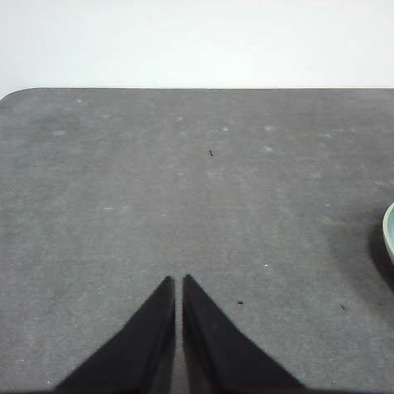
Distance of the spot at (6,107) from the lens in cm? Reply in plain English.
The distance between the lens and the spot at (6,107) is 59.6 cm.

The spot at (88,204) and the spot at (335,300): which of them is farther from the lens? Reply in plain English.
Comparing the spot at (88,204) with the spot at (335,300), the object at greater depth is the spot at (88,204).

Who's farther from the camera here, the spot at (385,291) or the spot at (224,367)? Reply in plain English.
Between the spot at (385,291) and the spot at (224,367), the object deeper in the scene is the spot at (385,291).

Guess how far the spot at (102,276) is from the lens. Measure in cm. Reply in plain English.
The distance between the camera and the spot at (102,276) comes out to 28.7 cm.

For this image, is the spot at (78,78) less than 30 cm away from the camera?
No

What's the spatial distance between the spot at (385,291) and the spot at (102,276) in cm? Reply in plain English.
A straight line from the spot at (385,291) to the spot at (102,276) would be 21.4 cm long.

how far away is the spot at (335,300) from the spot at (224,367)
Measure in cm. Reply in plain English.
Taking depth into account, the spot at (224,367) and the spot at (335,300) are 23.0 cm apart.

